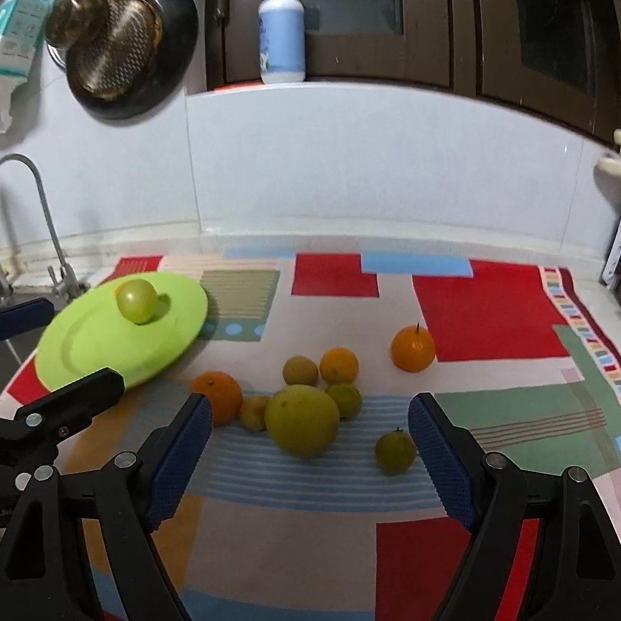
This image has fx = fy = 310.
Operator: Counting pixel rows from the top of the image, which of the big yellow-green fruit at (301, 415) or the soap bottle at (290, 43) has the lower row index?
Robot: the soap bottle
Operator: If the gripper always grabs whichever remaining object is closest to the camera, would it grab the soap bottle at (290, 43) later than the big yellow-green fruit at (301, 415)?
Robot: yes
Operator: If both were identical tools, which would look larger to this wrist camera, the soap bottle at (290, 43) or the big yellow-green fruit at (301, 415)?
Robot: the big yellow-green fruit
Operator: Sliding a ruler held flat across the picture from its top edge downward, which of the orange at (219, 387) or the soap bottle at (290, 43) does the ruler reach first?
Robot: the soap bottle
